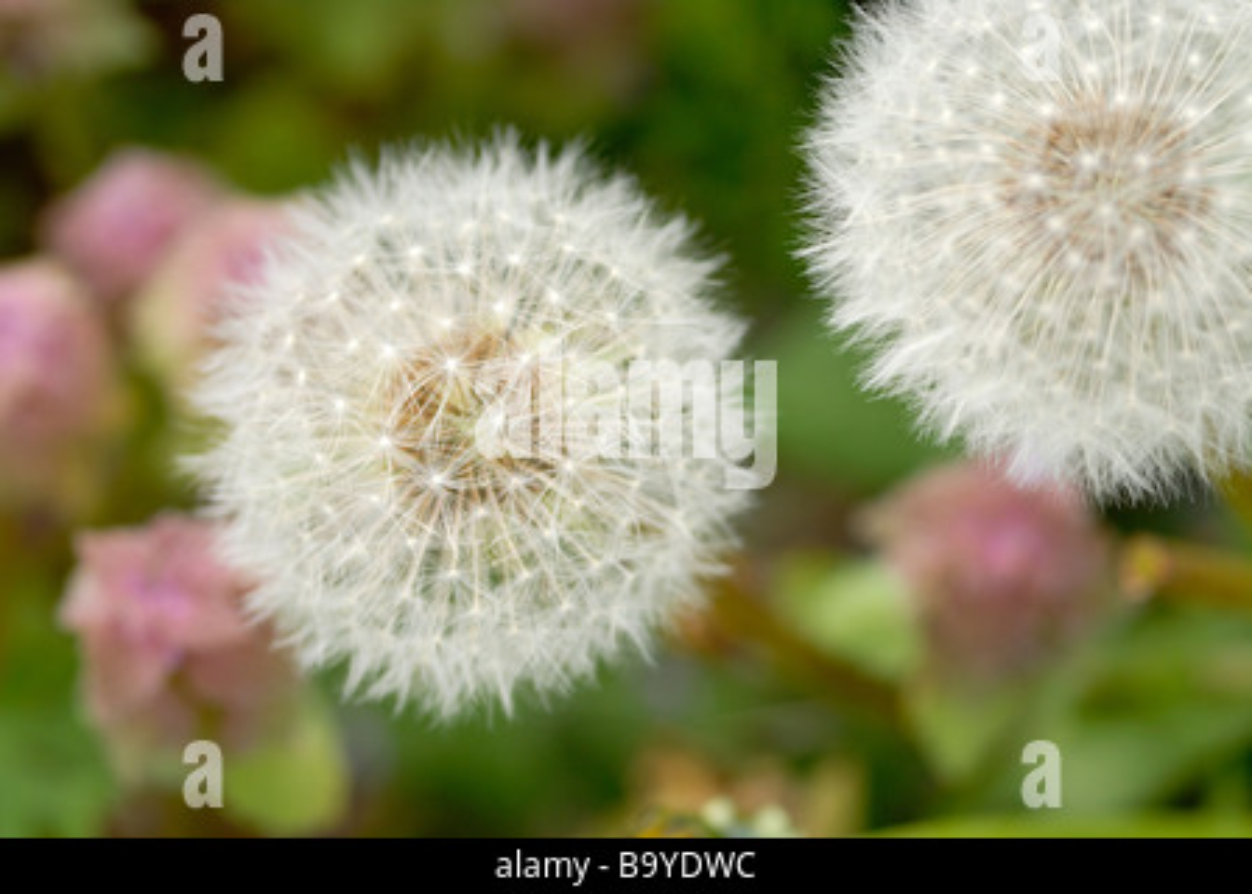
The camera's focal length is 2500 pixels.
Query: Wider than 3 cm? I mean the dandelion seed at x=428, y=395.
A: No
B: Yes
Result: B: Yes
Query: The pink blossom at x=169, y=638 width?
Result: 2.1 cm.
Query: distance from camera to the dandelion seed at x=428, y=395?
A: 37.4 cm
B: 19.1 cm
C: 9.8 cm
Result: B: 19.1 cm
